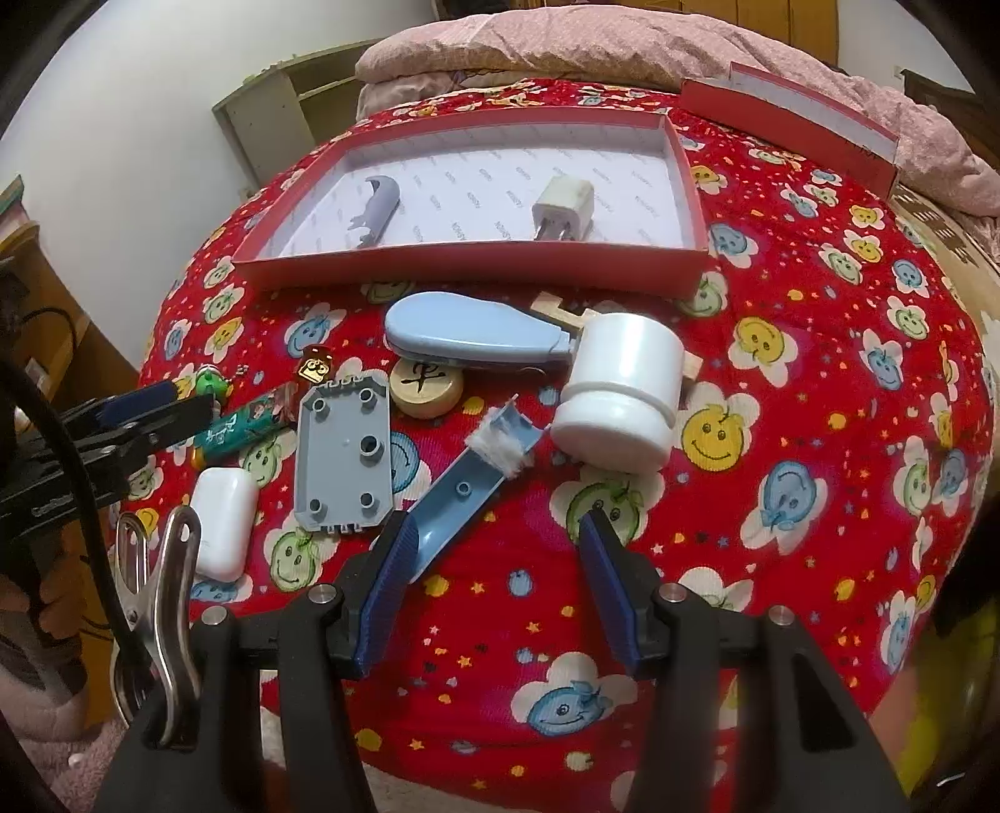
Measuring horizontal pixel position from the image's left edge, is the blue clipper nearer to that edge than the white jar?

yes

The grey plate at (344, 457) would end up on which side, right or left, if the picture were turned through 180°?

right

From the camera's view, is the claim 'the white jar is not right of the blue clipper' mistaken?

yes

